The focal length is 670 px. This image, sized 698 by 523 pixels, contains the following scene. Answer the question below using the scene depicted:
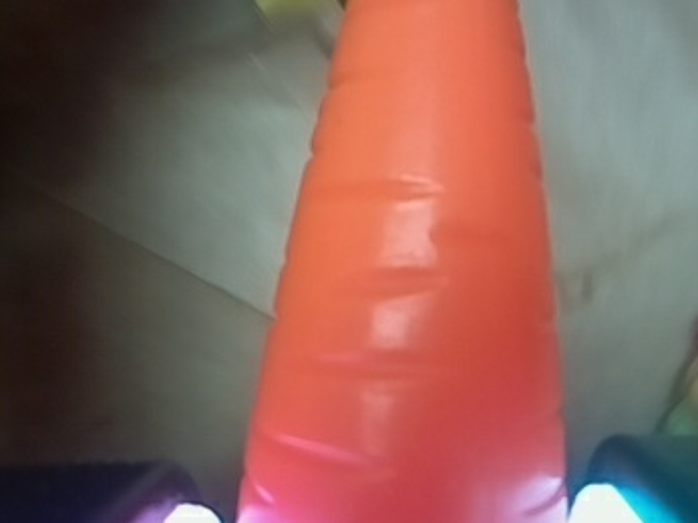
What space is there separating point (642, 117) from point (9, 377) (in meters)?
0.134

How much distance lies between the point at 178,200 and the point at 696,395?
10.2cm

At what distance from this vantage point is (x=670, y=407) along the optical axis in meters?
0.114

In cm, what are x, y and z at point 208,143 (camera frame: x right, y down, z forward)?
(-2.8, -2.3, 13.1)

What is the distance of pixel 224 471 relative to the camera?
129 millimetres

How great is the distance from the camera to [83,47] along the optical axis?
0.430 feet

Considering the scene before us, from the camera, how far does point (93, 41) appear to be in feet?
0.429

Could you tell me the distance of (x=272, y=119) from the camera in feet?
0.422

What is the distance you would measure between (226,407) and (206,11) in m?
0.077

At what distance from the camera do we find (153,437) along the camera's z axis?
132mm

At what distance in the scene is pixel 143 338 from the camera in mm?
133

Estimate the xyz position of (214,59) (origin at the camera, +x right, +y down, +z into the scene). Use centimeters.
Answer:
(-2.6, -3.9, 13.0)

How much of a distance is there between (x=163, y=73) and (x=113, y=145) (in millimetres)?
18

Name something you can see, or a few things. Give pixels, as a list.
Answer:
- carrot (413, 302)

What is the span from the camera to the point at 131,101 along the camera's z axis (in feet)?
0.436
